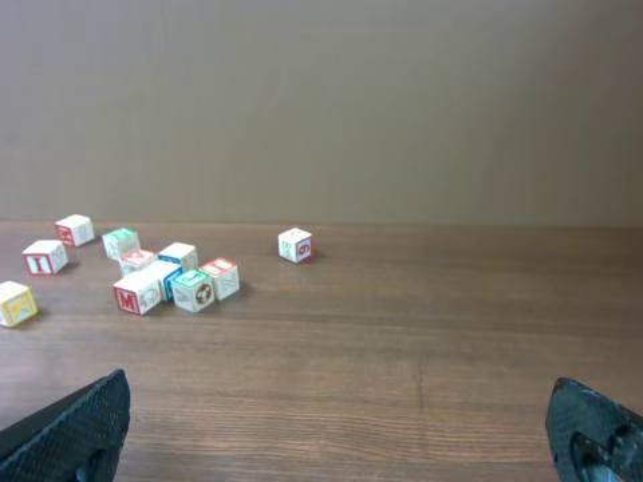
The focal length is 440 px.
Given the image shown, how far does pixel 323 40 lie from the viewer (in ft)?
1.76

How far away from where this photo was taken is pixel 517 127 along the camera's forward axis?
0.57 m

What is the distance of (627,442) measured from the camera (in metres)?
0.07

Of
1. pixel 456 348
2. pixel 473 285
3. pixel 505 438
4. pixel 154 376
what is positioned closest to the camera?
pixel 505 438

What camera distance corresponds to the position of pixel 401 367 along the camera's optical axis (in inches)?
14.34

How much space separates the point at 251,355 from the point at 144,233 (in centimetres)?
31.4

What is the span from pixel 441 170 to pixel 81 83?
49.3 centimetres

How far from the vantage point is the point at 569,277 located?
49.1 centimetres

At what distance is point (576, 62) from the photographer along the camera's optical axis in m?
0.53

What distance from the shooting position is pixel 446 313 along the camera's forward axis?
0.43m

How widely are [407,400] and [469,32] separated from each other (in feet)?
1.45

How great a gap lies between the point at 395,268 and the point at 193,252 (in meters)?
0.24

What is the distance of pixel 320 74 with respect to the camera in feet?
1.82

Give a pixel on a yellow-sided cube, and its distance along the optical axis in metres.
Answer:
[7, 304], 0.419 metres

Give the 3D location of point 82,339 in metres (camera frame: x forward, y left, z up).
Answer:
(0.406, 0.219, -0.090)

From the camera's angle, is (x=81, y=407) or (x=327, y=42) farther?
(x=327, y=42)

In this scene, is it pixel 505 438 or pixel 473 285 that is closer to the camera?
pixel 505 438

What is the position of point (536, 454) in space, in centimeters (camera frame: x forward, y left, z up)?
(28.6, -14.5, -14.4)
